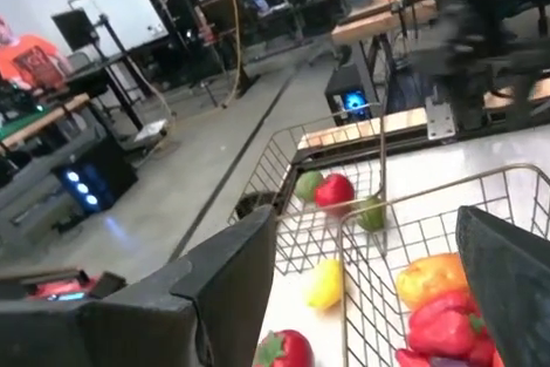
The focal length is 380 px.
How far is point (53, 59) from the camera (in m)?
3.411
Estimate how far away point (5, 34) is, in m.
3.344
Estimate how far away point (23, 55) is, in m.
3.306
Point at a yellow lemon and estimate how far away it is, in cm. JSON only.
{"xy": [323, 290], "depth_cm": 46.6}
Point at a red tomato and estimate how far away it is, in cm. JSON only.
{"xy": [284, 349], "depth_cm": 37.7}
